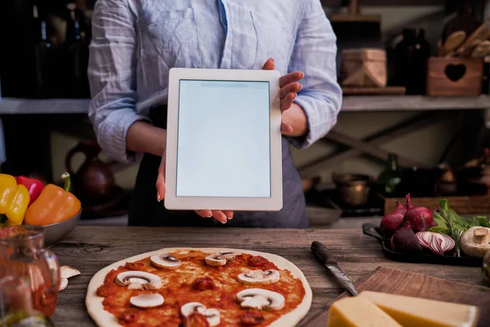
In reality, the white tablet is 0.2 meters wide.
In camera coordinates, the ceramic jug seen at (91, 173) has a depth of 2.0 meters.
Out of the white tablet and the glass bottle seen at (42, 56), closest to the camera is the white tablet.
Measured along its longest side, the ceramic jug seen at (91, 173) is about 0.2 meters.
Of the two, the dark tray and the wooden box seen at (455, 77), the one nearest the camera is the dark tray.
